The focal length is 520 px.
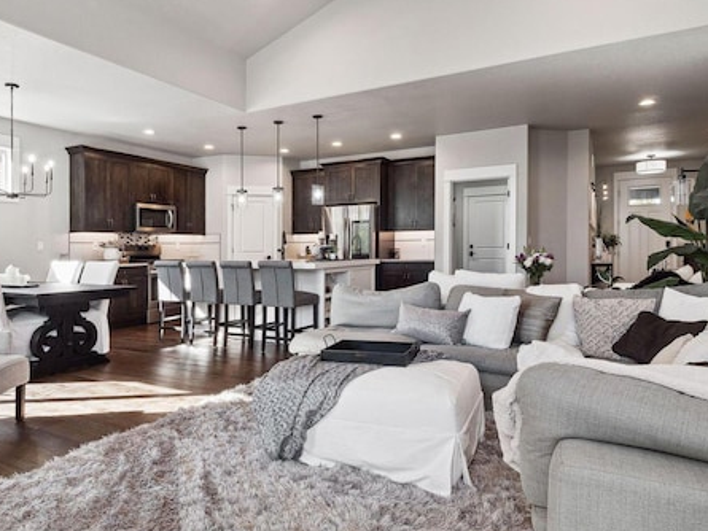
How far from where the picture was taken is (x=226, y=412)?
11.1 feet

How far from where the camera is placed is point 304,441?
105 inches

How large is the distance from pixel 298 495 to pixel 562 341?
224 cm

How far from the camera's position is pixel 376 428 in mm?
2534

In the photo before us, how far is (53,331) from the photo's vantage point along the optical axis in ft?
15.4

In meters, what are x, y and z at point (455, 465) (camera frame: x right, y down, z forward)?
(0.45, 0.89, 2.43)

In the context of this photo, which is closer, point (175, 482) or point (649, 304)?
point (175, 482)

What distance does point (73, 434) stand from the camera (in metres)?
3.06

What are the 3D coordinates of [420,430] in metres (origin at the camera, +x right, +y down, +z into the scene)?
(0.30, 0.75, 2.46)

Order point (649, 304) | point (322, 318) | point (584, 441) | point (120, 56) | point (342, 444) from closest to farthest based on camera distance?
1. point (584, 441)
2. point (342, 444)
3. point (649, 304)
4. point (120, 56)
5. point (322, 318)

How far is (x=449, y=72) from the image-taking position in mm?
4930

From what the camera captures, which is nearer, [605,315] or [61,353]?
[605,315]

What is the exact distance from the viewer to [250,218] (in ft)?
29.9

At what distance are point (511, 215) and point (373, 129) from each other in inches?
86.6

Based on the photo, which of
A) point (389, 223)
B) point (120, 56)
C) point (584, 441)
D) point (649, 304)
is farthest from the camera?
point (389, 223)

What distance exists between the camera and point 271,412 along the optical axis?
2689 mm

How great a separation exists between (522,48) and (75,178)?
19.2ft

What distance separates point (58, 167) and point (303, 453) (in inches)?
236

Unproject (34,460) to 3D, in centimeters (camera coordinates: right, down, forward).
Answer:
(-171, 104, 268)

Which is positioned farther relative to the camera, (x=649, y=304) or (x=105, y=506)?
(x=649, y=304)

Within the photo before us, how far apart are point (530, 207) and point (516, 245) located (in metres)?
0.64

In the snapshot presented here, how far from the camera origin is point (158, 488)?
2345 millimetres

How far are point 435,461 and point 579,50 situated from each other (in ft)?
11.9
